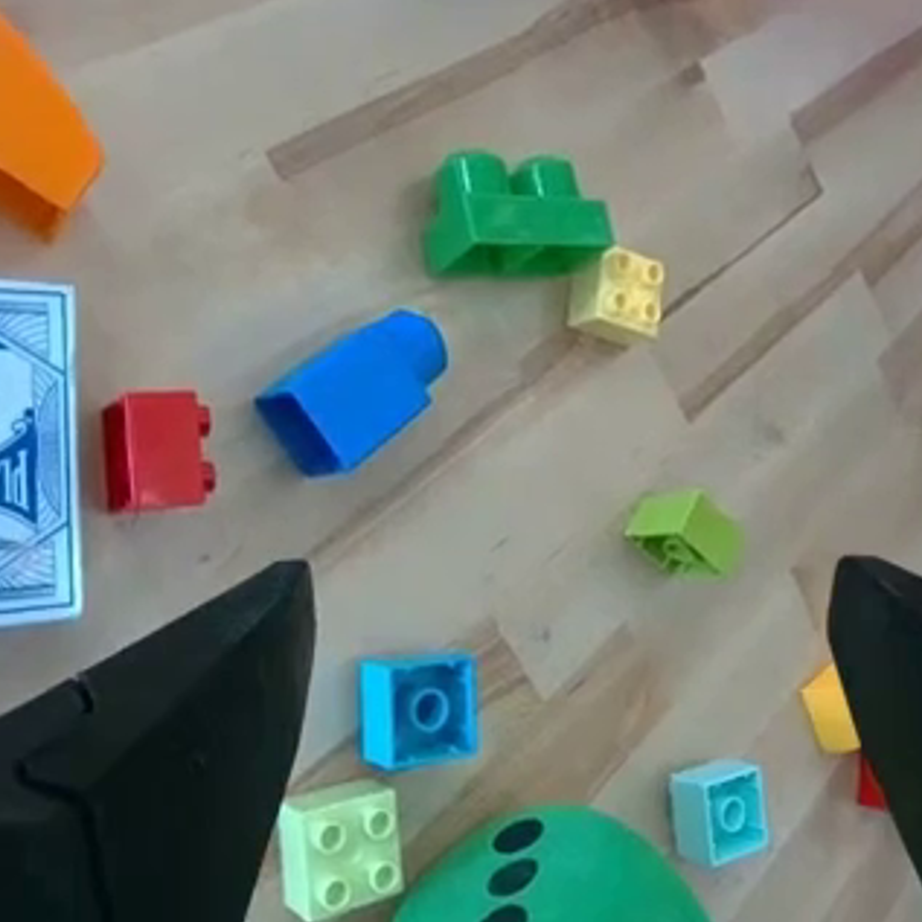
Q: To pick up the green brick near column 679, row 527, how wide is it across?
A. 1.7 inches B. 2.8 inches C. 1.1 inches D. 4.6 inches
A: A
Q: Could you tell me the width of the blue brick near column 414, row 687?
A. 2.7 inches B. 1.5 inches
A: B
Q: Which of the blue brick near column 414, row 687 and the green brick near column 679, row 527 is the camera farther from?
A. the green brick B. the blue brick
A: A
